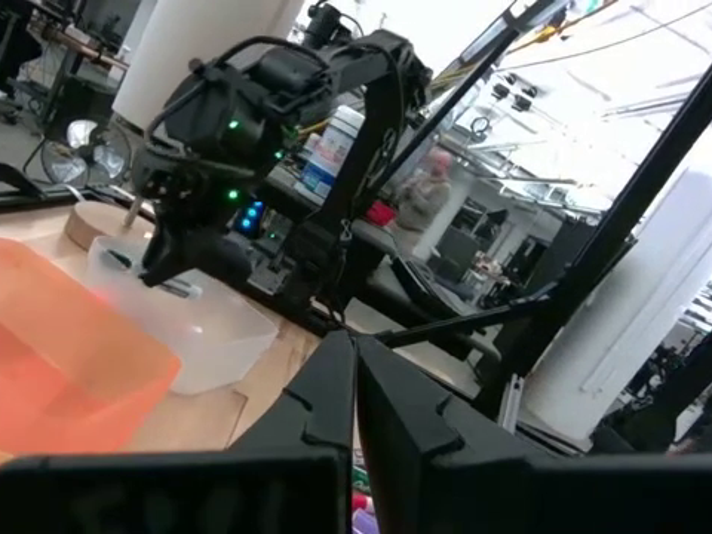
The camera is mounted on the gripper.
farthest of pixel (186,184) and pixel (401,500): pixel (186,184)
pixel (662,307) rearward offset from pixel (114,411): 327.7 cm
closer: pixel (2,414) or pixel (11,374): pixel (2,414)
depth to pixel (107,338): 34.7 cm
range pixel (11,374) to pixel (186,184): 19.2 cm
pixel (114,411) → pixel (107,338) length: 8.5 cm
